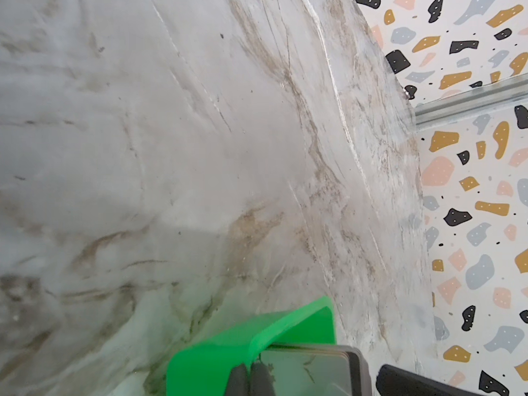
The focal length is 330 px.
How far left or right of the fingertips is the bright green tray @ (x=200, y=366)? Left: 1.7 centimetres.
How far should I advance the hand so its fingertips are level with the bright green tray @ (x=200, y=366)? ~1.6 centimetres.
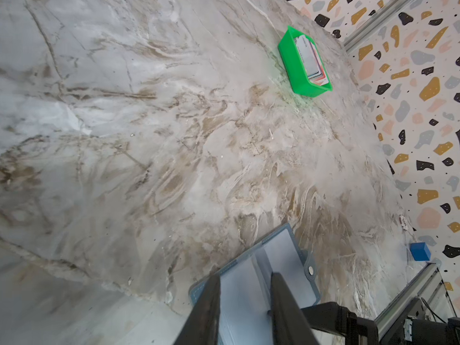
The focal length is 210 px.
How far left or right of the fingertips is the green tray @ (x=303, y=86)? Right: 11.5 centimetres.
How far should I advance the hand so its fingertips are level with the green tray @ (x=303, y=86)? ~37.2 centimetres.
